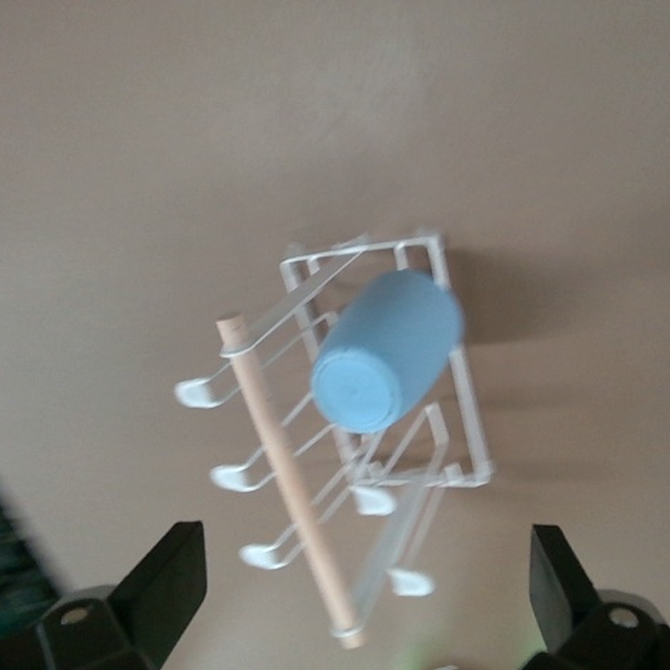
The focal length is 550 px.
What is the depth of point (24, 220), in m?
0.54
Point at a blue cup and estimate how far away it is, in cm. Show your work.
Location: (384, 355)
Endpoints: (338, 321), (432, 383)
Span in pixels = √((432 − 338)² + (383 − 321)²) = 113 px
Actual span ≈ 6.4 cm
Depth = focal length × actual span ÷ span in pixels = 550 × 6.4 ÷ 113 = 31.2 cm
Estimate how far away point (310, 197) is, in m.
0.43
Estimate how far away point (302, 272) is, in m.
0.47
